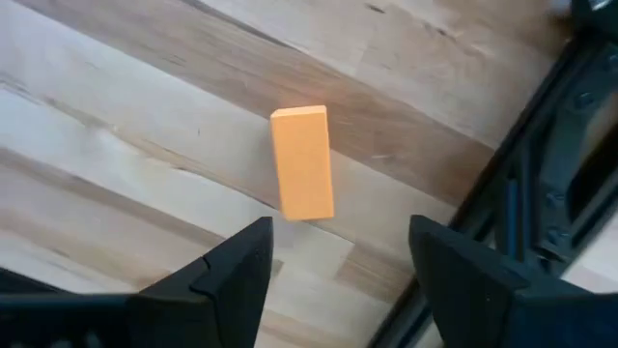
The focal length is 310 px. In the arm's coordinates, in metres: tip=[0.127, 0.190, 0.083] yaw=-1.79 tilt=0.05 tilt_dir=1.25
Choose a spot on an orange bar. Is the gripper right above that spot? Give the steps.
Orange bar: pixel (301, 161)
Spot straight below the gripper: (339, 152)
Offset right in the image ≈ -0.021 m
Offset up in the image ≈ 0.002 m
Image right, in the arm's axes = (cos(yaw), sin(yaw)) = (cos(-1.79), sin(-1.79)) = (-0.217, -0.976)
Image up, in the arm's axes = (-sin(yaw), cos(yaw)) = (0.976, -0.217)
Move = offset right × image right + offset up × image up = -0.021 × (-0.217, -0.976) + 0.002 × (0.976, -0.217) = (0.007, 0.020) m
New position = tip + move = (0.127, 0.190) + (0.007, 0.020) = (0.134, 0.210) m
Length of the move = √(0.007² + 0.020²) = 0.021 m
Lined up (within 0.02 m)? 0.021 ≥ 0.02, so no
